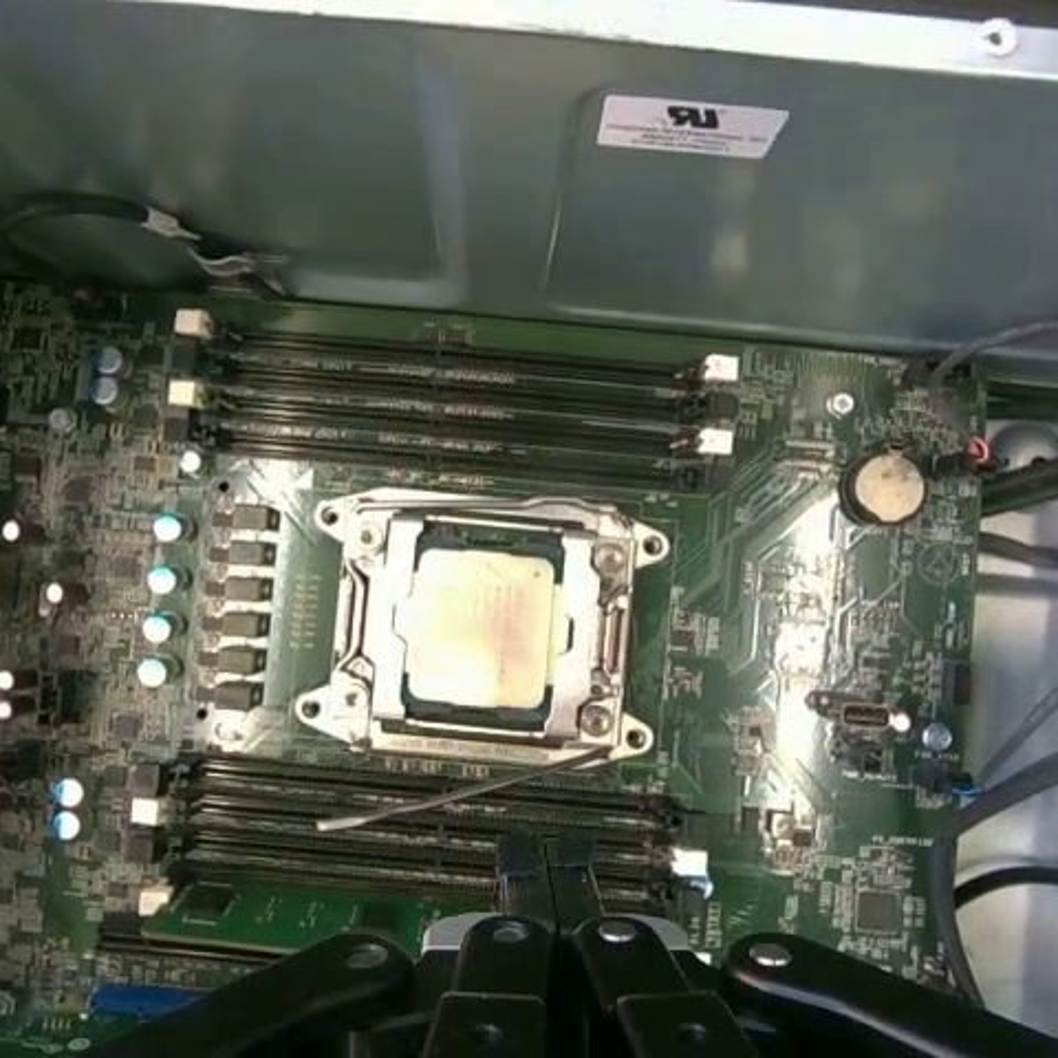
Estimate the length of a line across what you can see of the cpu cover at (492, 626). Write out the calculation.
Actual size ≈ 8.3 cm
Opposite edges: (337, 614), (629, 638)
Size in pixels = √((629 - 337)² + (638 - 614)²) = 293 px
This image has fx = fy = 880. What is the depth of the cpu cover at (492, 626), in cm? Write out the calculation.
Depth = focal length · actual size / size in pixels = 880 · 8.3 / 293 = 24.9 cm
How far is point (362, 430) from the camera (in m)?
0.255
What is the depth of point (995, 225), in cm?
17.4
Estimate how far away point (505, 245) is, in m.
0.207
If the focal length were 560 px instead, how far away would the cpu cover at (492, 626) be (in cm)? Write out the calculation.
Depth = focal length · actual size / size in pixels = 560 · 8.3 / 293 = 15.9 cm
